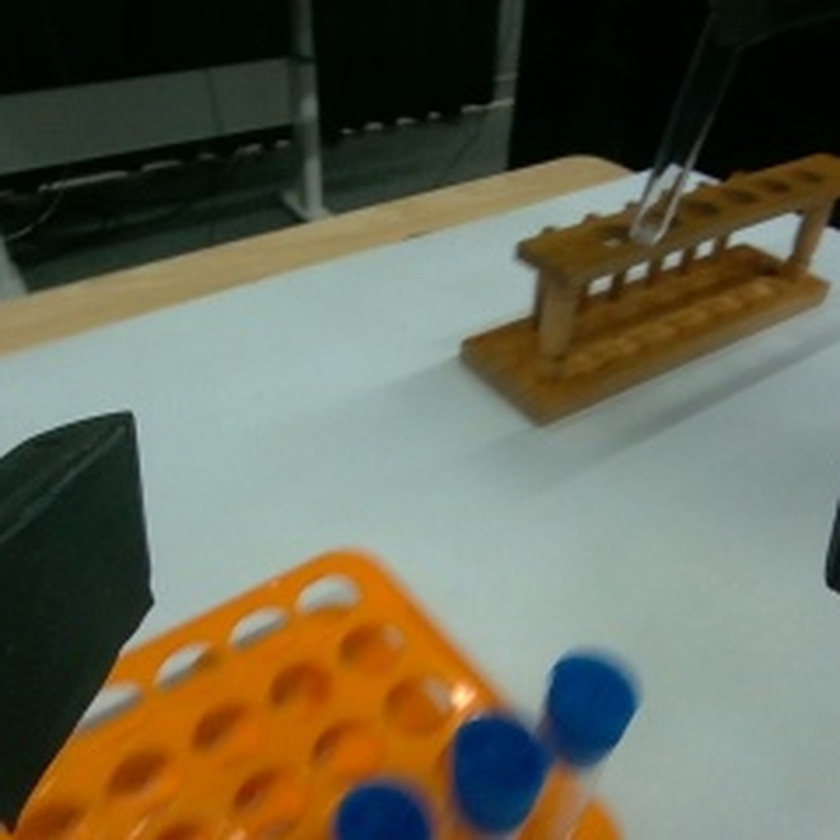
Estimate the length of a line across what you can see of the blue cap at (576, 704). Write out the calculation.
Physical span ~ 1.4 cm
Edges: (549, 689), (622, 731)
Apparent span = sqrt((622 - 549)**2 + (731 - 689)**2) = 84 px
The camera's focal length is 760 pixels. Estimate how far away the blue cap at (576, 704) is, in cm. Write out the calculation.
Depth = focal length * physical span / apparent span = 760 * 1.4 / 84 = 12.7 cm
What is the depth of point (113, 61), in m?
1.809
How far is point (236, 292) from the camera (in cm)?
47.0
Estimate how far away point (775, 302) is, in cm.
45.5
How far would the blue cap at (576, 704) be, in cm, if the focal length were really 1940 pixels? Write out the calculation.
Depth = focal length * physical span / apparent span = 1940 * 1.4 / 84 = 32.3 cm
